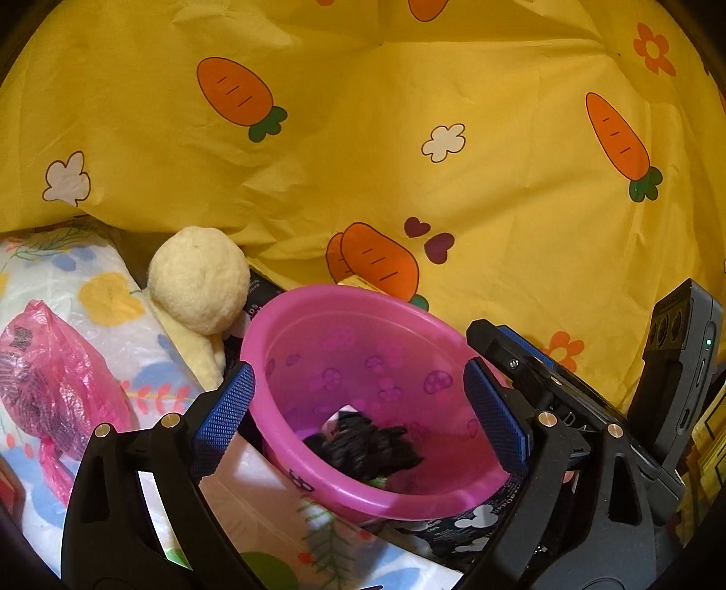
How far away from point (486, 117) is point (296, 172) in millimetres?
312

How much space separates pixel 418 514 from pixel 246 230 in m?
0.48

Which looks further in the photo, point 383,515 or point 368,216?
point 368,216

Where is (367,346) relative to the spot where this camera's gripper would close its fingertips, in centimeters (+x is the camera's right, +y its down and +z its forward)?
(1.0, 3.4, 19.7)

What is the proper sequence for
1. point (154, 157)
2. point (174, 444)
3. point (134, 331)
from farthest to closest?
point (154, 157) → point (134, 331) → point (174, 444)

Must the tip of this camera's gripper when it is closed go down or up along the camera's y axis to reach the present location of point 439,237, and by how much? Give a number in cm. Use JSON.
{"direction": "up", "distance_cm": 11.0}

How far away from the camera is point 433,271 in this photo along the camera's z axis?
409 mm

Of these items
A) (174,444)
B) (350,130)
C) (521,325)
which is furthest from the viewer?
(350,130)

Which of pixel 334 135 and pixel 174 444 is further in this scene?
pixel 334 135

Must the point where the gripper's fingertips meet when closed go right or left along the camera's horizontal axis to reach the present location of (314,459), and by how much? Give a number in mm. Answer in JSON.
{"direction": "left", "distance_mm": 22}

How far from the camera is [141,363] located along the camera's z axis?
17.2cm

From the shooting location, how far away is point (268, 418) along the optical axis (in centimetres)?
13.0

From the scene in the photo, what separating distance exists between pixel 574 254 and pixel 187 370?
18.41 inches

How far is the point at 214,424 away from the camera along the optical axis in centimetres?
7.5

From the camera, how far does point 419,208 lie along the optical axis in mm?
361

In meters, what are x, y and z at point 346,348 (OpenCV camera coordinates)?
(-0.016, 0.070, 0.323)

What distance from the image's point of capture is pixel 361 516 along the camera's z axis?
0.493 feet

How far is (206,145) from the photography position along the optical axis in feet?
1.03

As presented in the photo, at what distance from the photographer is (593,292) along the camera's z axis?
0.28 meters

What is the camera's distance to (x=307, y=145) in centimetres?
40.8

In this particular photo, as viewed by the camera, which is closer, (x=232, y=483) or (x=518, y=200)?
(x=232, y=483)

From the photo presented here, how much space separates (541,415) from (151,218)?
1.358 ft

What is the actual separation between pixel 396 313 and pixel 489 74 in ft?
1.20

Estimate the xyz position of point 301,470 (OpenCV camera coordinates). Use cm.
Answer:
(-2.8, 8.8, 11.2)

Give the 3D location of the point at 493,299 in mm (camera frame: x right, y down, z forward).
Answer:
(196, 14, 372)

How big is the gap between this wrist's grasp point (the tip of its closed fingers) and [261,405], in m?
0.06

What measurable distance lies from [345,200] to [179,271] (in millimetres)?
265
